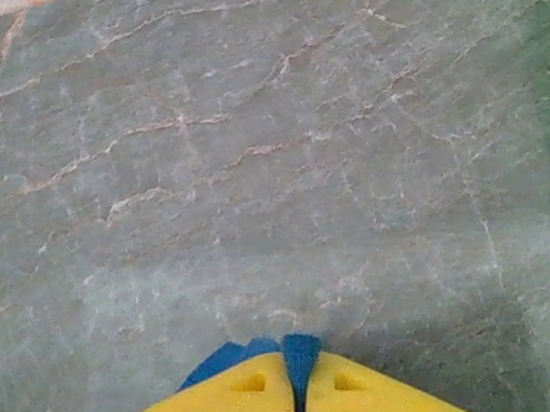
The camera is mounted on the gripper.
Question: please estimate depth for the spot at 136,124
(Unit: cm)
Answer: 34 cm.

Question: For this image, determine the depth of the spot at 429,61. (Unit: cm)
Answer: 29 cm.

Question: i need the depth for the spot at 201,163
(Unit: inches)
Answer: 13 in.

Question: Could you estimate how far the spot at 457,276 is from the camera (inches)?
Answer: 10 in.

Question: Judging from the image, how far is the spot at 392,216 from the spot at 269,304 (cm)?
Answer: 8 cm.

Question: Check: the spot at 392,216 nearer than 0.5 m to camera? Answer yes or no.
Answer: Yes.

